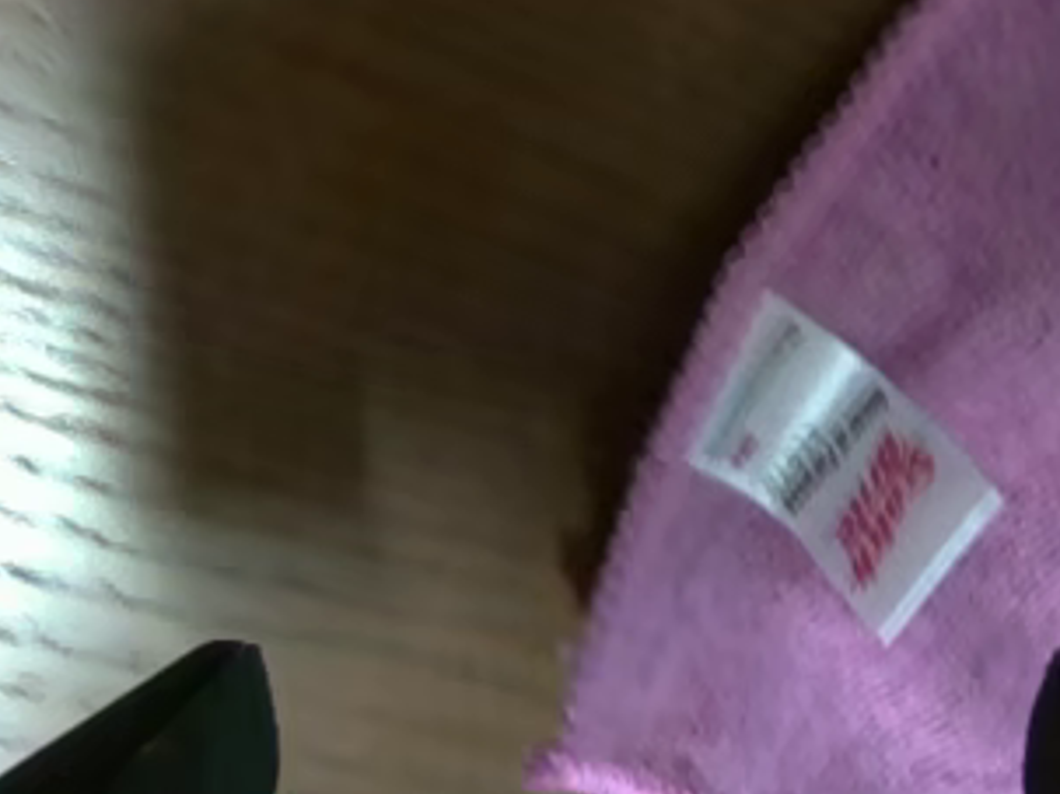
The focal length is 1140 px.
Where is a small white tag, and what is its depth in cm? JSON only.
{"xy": [816, 438], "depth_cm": 12.9}
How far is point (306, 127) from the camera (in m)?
0.106
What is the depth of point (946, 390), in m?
0.134
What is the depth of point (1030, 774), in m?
0.095
